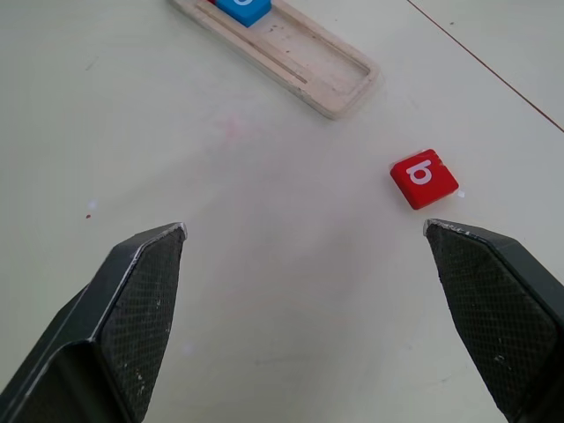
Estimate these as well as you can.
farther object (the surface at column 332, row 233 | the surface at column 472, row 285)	surface at column 332, row 233
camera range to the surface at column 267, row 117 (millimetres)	222
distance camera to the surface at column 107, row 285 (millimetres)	64
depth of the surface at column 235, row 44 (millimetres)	242
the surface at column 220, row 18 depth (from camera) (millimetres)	248
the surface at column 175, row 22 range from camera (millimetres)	251
